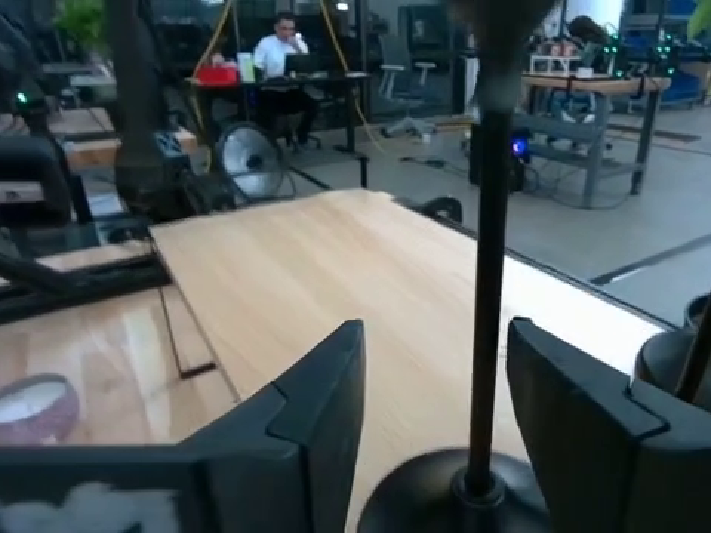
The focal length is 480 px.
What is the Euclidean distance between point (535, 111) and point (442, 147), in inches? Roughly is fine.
45in
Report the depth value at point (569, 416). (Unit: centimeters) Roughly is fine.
7cm
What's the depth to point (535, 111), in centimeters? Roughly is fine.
370cm
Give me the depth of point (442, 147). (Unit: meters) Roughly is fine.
4.68m
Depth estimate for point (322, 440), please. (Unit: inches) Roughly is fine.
3in
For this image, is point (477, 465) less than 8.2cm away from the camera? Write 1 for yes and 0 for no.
0
